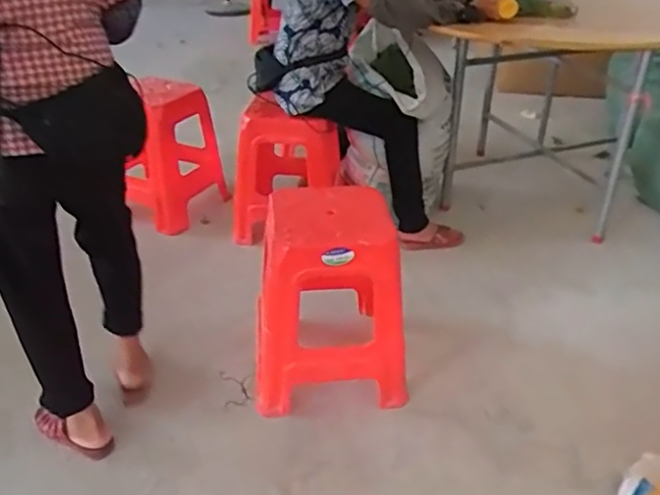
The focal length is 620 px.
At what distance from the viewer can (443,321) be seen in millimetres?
1881

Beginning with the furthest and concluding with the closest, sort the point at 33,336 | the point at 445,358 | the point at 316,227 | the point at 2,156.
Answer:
the point at 445,358
the point at 316,227
the point at 33,336
the point at 2,156

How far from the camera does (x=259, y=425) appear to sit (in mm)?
1436

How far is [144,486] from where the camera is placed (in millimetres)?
1293

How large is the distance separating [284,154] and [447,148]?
59.2cm

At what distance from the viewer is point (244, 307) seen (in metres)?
1.908

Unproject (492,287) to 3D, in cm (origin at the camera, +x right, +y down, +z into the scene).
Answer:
(53.6, 13.1, 203.5)

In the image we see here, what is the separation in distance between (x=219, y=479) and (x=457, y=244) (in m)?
1.248

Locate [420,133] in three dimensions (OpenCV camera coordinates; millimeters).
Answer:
(308, -388, 2092)

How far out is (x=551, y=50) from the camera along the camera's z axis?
214.6 cm

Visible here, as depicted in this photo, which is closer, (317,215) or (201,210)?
(317,215)

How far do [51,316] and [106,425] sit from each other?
0.304m

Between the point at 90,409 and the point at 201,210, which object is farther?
the point at 201,210

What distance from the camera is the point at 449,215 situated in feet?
7.894

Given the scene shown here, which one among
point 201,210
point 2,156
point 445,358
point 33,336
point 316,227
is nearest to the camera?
point 2,156

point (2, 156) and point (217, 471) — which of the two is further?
point (217, 471)

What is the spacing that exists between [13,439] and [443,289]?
51.35 inches

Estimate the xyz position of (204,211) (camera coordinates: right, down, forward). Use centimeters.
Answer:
(-42.9, -12.3, 211.5)

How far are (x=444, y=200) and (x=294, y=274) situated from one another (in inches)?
48.44

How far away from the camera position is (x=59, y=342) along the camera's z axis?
1263 millimetres

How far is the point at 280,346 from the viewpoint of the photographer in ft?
4.721

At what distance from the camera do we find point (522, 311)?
6.405 ft

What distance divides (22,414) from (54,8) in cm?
112.8
